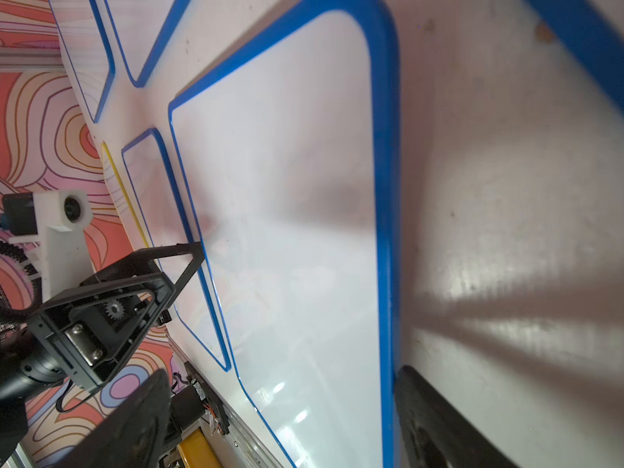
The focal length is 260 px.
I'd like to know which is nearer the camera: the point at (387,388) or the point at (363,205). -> The point at (363,205).
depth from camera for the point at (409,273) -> About 11.2 centimetres.
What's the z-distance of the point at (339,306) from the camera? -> About 14.5 centimetres.
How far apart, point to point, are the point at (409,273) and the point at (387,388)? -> About 6.4 centimetres.
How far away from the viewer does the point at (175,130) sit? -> About 22.1 centimetres.
